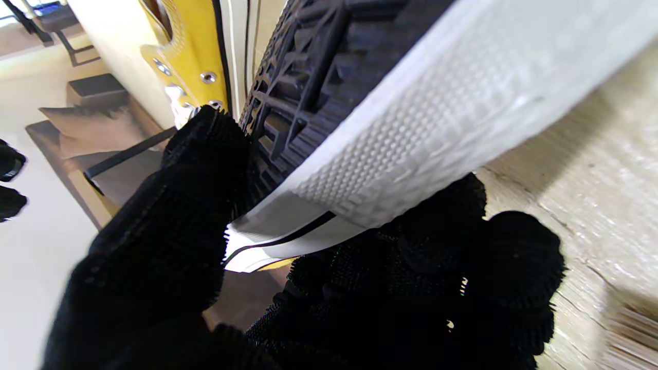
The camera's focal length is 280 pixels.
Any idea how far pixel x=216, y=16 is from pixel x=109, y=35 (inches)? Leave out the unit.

20.1

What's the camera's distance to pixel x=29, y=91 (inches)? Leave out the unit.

23.4

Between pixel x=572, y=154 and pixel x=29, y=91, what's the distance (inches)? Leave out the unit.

35.4

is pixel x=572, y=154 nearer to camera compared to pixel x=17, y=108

yes

